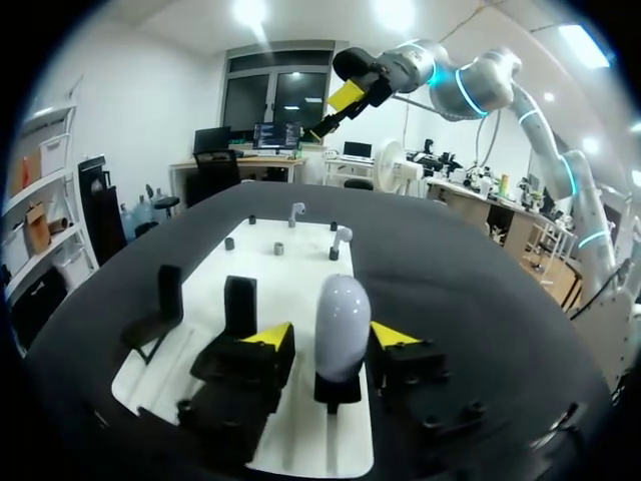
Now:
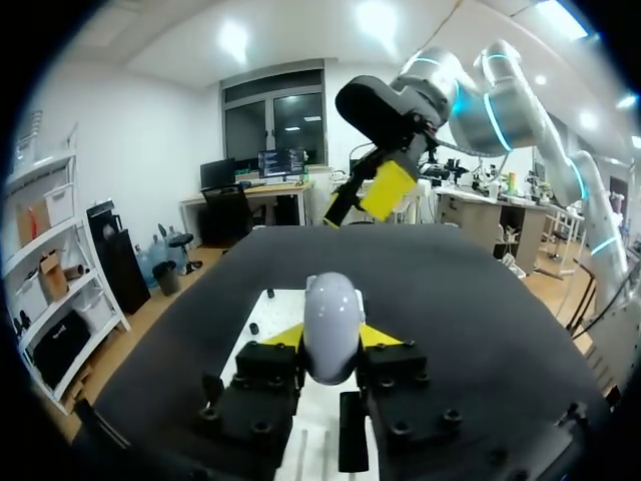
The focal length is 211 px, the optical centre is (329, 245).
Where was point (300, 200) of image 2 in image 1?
[291, 174]
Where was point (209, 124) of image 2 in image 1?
[210, 92]
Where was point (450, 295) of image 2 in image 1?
[438, 248]
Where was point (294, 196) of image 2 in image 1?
[285, 170]
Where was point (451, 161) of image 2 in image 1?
[446, 155]
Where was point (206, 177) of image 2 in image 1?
[200, 143]
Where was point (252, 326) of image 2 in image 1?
[228, 241]
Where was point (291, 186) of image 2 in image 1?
[283, 159]
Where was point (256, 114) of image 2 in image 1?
[259, 87]
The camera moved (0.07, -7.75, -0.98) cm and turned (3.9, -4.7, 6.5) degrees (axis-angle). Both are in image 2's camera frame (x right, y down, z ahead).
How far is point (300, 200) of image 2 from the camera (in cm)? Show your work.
In image 1: (291, 174)
Lens distortion: small
Corrected for the turn = (291, 174) rotated by (-3.9, 4.7, -6.5) degrees = (302, 194)
Shift in y = 194 - 200 = -6 px, too small to triangulate
Depth ~ 214.4 cm
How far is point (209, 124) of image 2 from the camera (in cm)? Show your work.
In image 1: (210, 92)
Lens distortion: too large to triangulate
Depth ~ 250.1 cm
